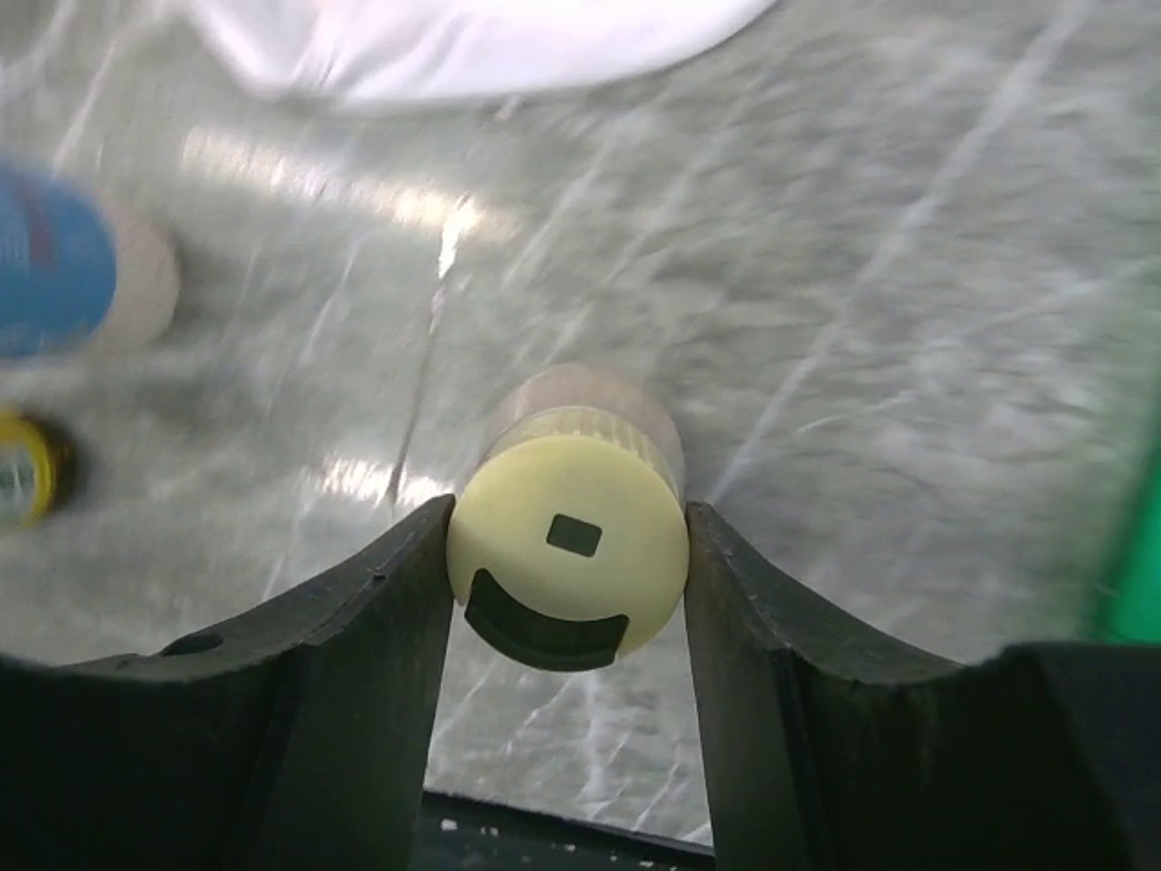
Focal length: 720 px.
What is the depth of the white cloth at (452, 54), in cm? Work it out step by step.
Physical span ≈ 16.3 cm
Endpoints: (216, 54), (693, 54)
Apparent span = 693 - 216 = 477 px
Depth = focal length · physical span / apparent span = 720 · 16.3 / 477 = 24.6 cm
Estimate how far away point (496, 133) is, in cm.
24.8
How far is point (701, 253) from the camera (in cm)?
25.5
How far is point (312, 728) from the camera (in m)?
0.072
